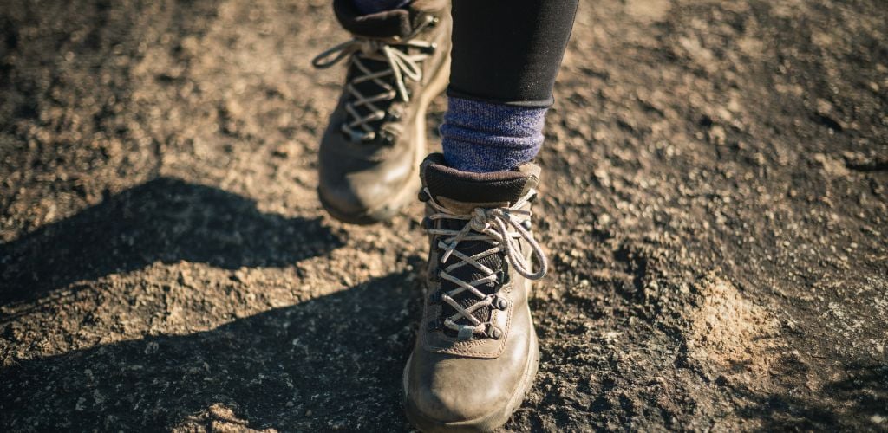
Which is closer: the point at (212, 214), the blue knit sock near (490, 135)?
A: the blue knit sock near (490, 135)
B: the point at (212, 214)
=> A
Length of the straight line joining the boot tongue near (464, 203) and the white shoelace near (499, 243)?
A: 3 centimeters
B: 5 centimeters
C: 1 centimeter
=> B
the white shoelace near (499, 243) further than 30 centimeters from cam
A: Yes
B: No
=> A
